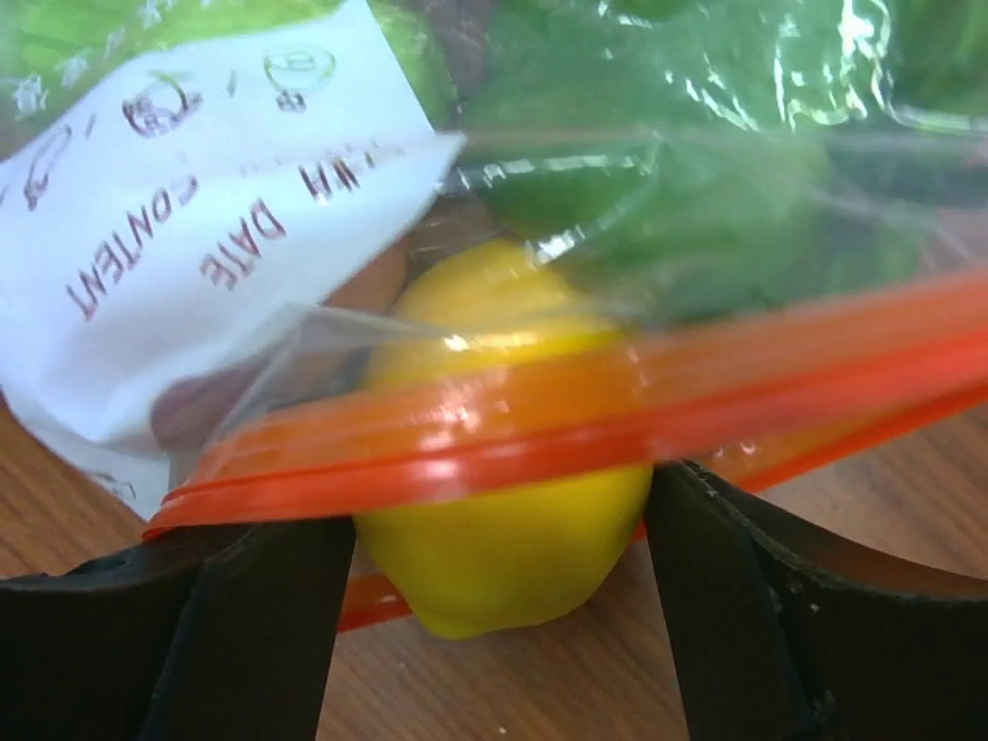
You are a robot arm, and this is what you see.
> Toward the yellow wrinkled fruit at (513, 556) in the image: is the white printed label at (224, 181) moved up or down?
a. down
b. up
a
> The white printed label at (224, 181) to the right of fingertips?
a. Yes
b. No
b
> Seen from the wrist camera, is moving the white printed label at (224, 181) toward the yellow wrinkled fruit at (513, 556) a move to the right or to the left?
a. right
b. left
a
